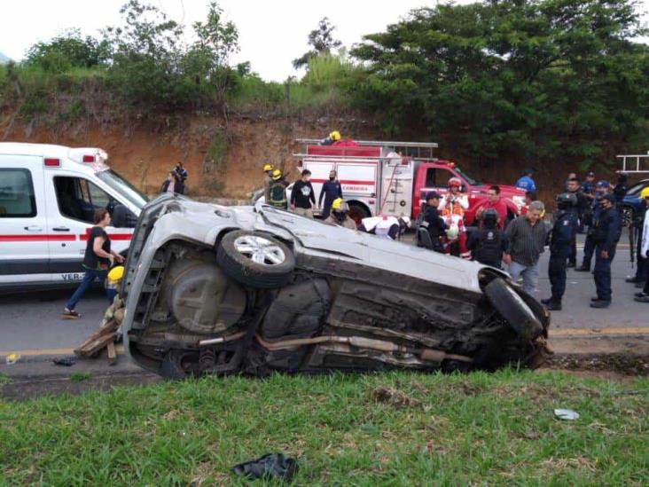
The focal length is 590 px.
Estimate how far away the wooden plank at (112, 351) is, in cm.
561.3
